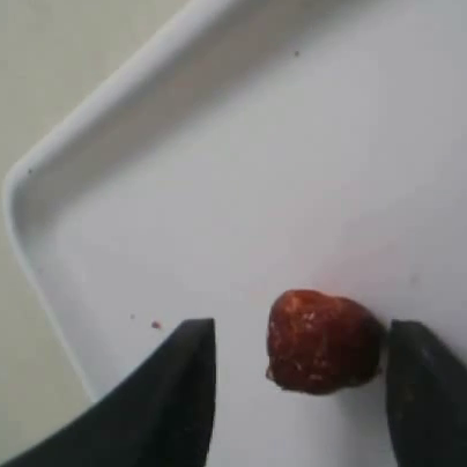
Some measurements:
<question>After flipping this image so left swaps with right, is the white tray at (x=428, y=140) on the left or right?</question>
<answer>left</answer>
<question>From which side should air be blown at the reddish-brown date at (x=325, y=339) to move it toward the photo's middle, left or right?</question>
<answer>right</answer>
